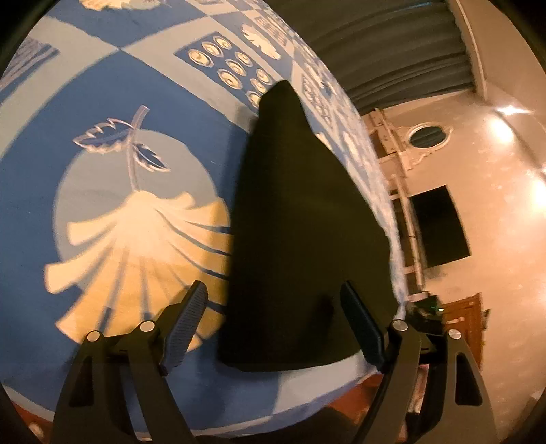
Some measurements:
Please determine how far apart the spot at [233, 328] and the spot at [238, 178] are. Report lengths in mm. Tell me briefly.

approx 112 mm

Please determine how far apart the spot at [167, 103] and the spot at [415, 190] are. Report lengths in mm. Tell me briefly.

approx 2702 mm

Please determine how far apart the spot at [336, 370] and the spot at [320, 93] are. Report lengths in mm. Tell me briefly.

approx 700 mm

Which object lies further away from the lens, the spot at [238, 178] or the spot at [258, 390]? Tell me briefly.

The spot at [238, 178] is deeper.

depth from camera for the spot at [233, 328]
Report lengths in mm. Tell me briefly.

It's roughly 108 mm from the lens.

